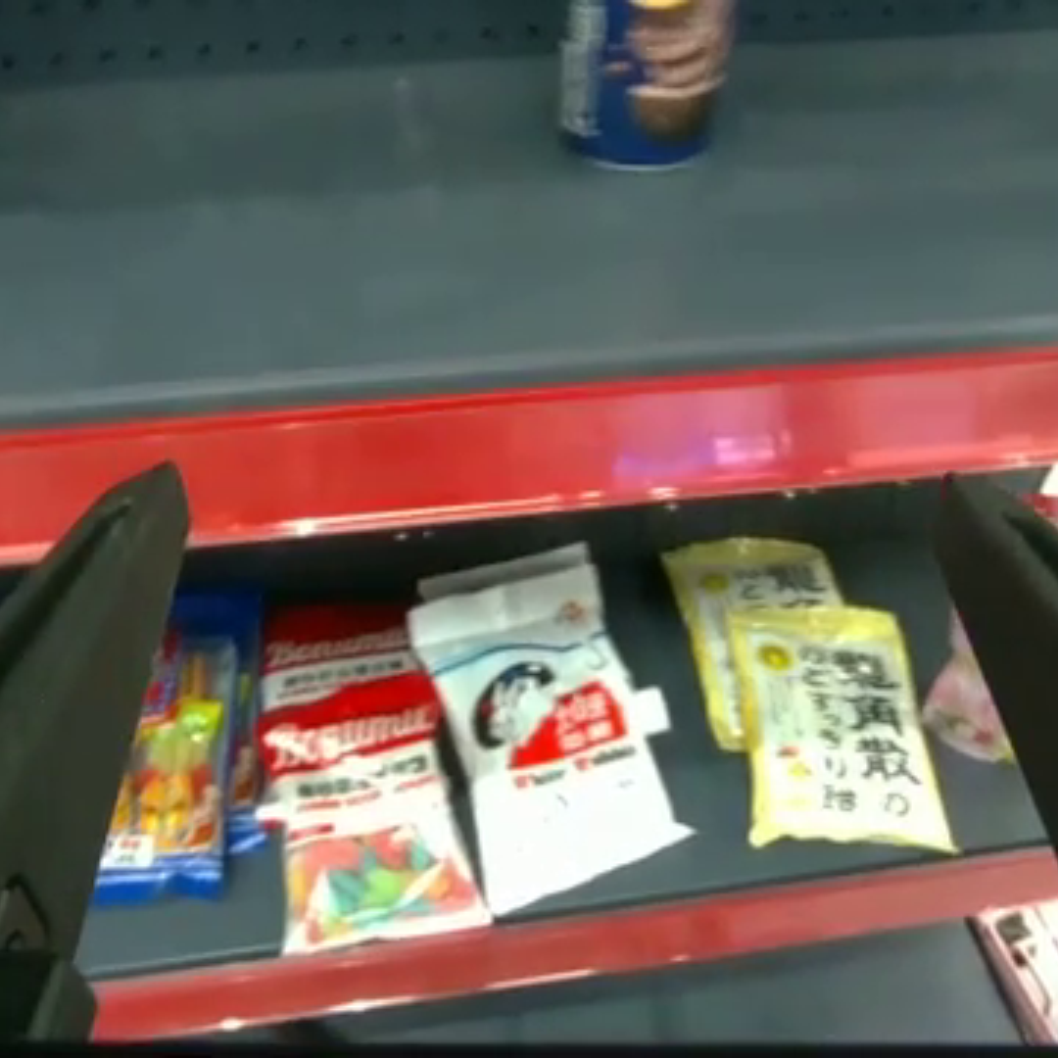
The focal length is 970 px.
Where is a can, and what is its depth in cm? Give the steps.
Location: (648, 45)
Opposite edges: (562, 83), (721, 83)
Size in pixels = 721 - 562 = 159 px
Real size ≈ 6.6 cm
Distance = focal length × real size / size in pixels = 970 × 6.6 / 159 = 40.3 cm
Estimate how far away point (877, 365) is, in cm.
31.4
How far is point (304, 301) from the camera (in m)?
0.339
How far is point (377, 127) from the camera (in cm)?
45.4
